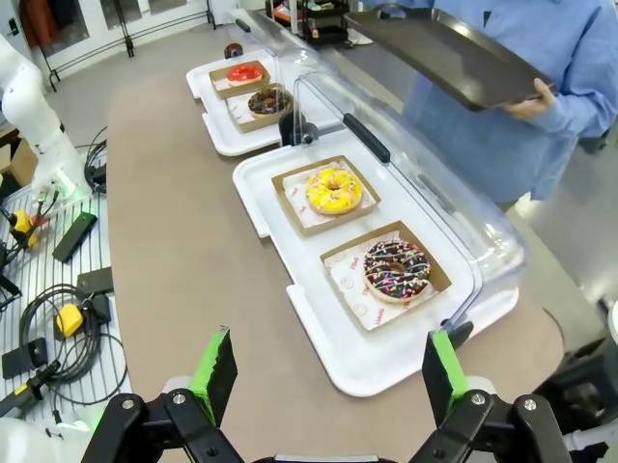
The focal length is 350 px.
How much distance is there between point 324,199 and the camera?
0.548 metres

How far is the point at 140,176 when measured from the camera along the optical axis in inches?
25.89

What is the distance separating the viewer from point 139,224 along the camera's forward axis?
58.1cm

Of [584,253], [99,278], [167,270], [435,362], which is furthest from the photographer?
[584,253]

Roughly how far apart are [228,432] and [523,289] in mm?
478

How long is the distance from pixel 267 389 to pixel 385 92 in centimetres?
246.7

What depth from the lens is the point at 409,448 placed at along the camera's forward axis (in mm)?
357

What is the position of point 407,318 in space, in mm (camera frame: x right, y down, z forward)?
(131, 106, 448)

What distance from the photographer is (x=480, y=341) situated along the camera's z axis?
0.435 m

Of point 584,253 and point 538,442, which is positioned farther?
point 584,253

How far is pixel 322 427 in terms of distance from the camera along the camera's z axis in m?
0.381

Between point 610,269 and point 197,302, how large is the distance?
2151mm

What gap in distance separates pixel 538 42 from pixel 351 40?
2.944 metres

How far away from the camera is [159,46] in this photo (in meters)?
3.023

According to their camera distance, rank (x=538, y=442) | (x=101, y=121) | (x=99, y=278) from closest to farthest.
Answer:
(x=538, y=442) → (x=99, y=278) → (x=101, y=121)

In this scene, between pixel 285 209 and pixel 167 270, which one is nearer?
pixel 167 270

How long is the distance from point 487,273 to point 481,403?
24.5cm

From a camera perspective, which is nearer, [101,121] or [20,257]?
[20,257]

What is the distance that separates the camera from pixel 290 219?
22.13 inches

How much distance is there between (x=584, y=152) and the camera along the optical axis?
6.783 ft

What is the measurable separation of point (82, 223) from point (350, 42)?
9.731 feet

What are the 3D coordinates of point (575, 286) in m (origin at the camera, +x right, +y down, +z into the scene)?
(1.388, 0.246, 1.441)

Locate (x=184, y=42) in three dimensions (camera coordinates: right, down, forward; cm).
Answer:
(-126.5, -200.4, 299.7)
